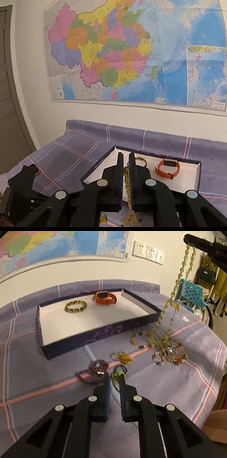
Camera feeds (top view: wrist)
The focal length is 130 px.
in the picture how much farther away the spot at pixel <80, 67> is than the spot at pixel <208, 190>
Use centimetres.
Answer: 35
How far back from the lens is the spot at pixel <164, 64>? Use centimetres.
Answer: 38
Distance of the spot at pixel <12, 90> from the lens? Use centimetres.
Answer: 116
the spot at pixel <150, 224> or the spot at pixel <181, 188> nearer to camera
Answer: spot at pixel <150, 224>
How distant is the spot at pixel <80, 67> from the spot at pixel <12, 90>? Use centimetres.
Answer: 113
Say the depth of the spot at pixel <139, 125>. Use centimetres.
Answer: 52
